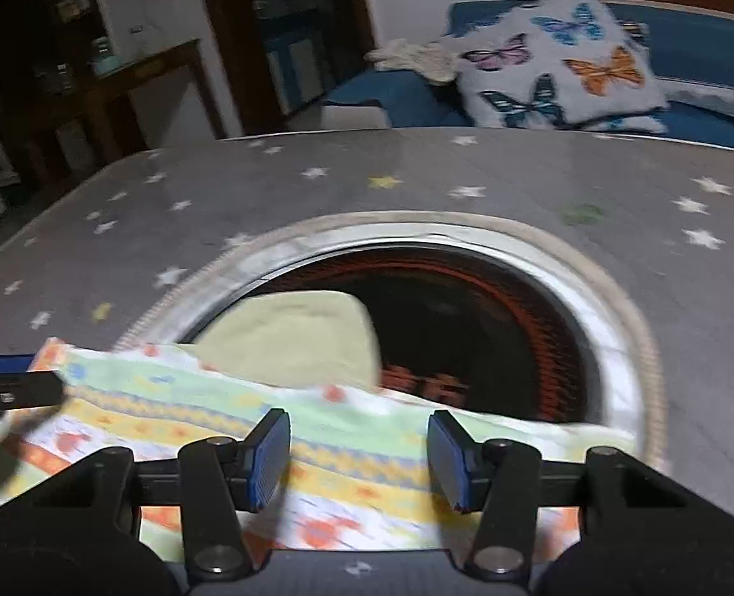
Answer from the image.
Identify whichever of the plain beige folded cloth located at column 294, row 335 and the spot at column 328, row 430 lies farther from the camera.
plain beige folded cloth located at column 294, row 335
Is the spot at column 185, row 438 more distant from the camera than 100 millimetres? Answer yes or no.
Yes
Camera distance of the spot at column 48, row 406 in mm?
208
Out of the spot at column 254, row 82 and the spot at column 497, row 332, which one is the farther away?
spot at column 254, row 82
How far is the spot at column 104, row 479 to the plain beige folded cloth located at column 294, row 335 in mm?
184
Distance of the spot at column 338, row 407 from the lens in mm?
196
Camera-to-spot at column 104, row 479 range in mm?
70
